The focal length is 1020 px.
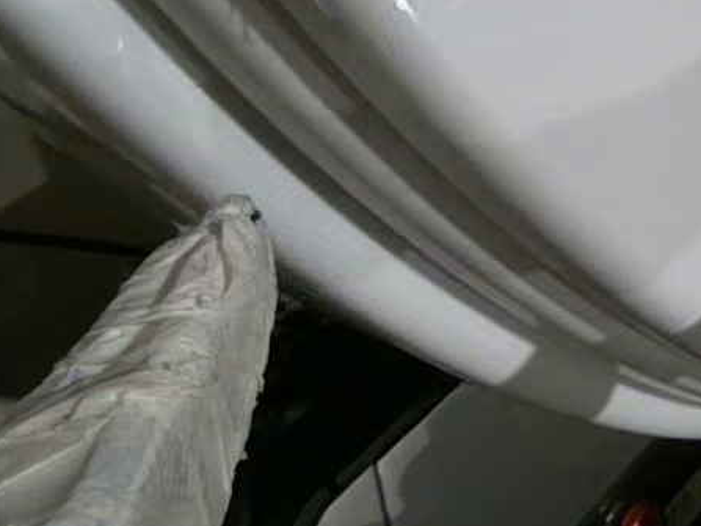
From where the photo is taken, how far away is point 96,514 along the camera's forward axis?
8.6 centimetres

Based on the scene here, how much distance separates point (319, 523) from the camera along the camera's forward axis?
34.6cm

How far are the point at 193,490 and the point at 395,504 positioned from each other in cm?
27.0

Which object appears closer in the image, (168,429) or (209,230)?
(168,429)

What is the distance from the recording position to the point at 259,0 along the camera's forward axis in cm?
11.4

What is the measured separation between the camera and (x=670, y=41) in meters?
0.131

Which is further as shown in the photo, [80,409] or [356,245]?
[356,245]

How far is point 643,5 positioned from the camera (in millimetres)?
127

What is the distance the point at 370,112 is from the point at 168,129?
0.088 ft

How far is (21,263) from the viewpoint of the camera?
53.6 centimetres

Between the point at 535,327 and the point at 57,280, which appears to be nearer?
the point at 535,327

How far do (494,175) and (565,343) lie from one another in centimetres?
4.7

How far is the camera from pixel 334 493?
35.0cm

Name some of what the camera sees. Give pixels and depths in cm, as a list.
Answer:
- closed white plastic toilet lid (664, 24): 13.0 cm

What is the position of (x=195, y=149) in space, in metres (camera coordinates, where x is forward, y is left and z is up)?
(0.133, 0.018, 0.014)

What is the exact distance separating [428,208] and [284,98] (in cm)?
2.2

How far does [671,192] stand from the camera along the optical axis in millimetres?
134

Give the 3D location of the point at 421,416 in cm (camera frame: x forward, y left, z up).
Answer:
(36.9, -2.6, -5.5)
